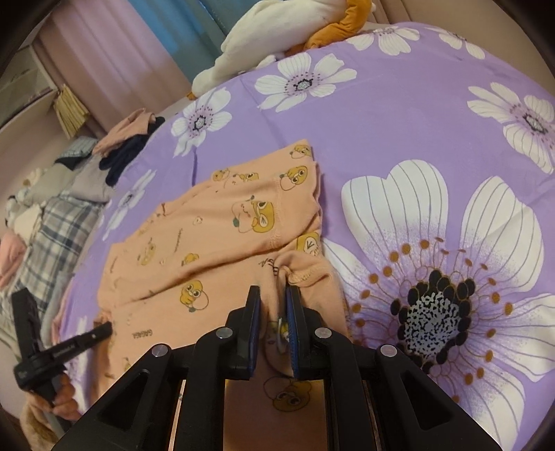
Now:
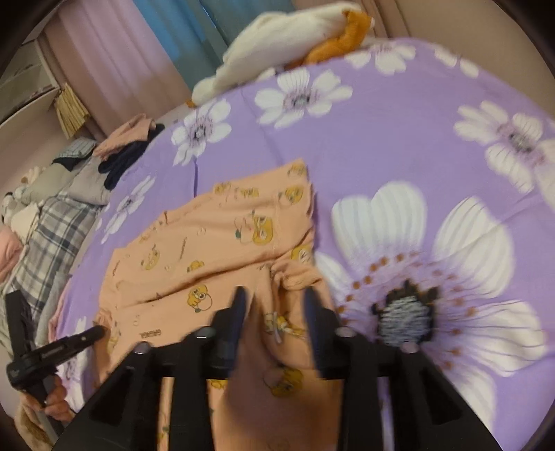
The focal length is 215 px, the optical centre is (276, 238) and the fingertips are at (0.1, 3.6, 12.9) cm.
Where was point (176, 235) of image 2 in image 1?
[172, 226]
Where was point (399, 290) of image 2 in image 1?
[425, 284]
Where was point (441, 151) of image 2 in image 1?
[455, 130]
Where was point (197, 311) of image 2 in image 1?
[192, 310]
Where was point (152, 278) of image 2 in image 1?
[146, 273]
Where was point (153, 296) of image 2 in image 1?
[146, 293]
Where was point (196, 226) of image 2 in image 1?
[192, 216]
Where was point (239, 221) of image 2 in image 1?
[236, 208]
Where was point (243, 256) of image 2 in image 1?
[242, 247]
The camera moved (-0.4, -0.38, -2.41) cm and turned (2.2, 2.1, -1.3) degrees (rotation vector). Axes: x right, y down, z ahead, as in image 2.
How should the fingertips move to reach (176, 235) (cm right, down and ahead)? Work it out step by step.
Match in image 1: (172, 226)
Lens distortion: small
Without the rotation = (172, 226) rotated by (-2.2, -2.1, 1.3) degrees = (162, 232)
Parallax in x = 162 - 176 = -14 px
Pixels from centre = 162 - 276 = -114 px
Depth = (focal length * move right - pixels from centre * move ahead) / parallax = (215 * (-0.4) - (-114) * (-2.41)) / (-14) = (-86 - 274.74) / (-14) = -360.74 / (-14) = 25.8 cm
Right of the camera: about -13.1 cm
Down from the camera: about -0.5 cm
From the fingertips = (right, down, depth) - fingertips = (-13.1, -0.5, 25.8) - (0.1, 3.6, 12.9) = (-13.2, -4.1, 12.9) cm
Would closing now pinch that exact spot? no
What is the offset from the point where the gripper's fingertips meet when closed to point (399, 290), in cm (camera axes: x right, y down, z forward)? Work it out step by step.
Match in image 1: (425, 284)
Lens distortion: too large to triangulate
Depth: about 11.2 cm
Right of the camera: about 7.4 cm
Down from the camera: about 3.1 cm
From the fingertips = (right, down, depth) - fingertips = (7.4, 3.1, 11.2) - (0.1, 3.6, 12.9) = (7.3, -0.5, -1.7) cm
Would closing now pinch that exact spot? no
